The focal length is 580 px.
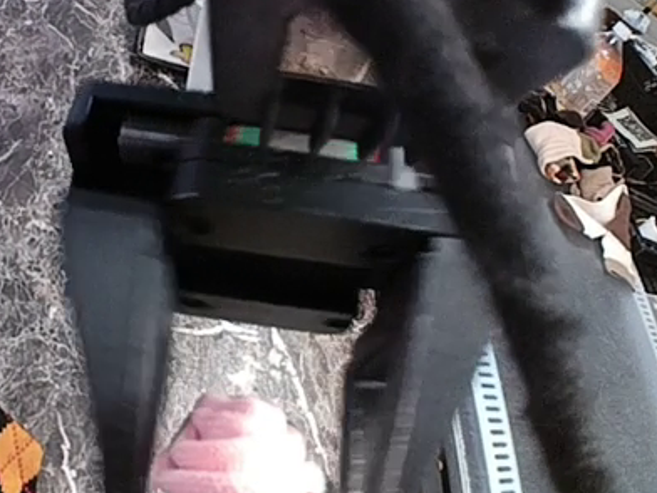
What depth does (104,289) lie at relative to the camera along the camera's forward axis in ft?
0.415

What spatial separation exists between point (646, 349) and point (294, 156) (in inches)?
28.05

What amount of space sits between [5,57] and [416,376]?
18.56 inches

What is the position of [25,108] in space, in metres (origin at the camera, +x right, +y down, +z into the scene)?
(-0.246, -0.113, 0.416)

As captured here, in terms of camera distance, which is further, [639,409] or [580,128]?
[580,128]

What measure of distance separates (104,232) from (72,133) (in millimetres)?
28

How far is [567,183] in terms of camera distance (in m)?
0.768

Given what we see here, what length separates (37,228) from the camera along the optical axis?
366 mm

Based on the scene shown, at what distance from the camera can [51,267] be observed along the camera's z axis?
1.168 ft

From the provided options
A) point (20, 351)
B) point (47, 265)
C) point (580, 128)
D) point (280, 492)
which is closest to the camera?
point (280, 492)

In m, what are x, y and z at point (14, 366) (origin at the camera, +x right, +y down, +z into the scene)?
(-0.188, 0.076, 0.308)

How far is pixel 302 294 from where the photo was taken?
0.155 meters

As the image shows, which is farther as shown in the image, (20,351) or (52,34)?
(52,34)

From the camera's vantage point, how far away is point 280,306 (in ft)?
0.501

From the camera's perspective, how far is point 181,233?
0.132m

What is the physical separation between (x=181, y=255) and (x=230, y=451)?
7.5 centimetres

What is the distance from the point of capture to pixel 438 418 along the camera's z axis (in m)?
0.133

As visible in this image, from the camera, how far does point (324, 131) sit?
0.125 m

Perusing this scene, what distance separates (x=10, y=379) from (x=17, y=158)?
17.8 centimetres

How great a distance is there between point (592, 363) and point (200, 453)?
1.998 feet

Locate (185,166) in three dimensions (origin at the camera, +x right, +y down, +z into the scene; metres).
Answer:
(-0.030, -0.017, 0.119)

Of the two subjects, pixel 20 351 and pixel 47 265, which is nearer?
pixel 20 351

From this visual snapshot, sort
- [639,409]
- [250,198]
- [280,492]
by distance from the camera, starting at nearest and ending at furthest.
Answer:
[280,492] → [250,198] → [639,409]
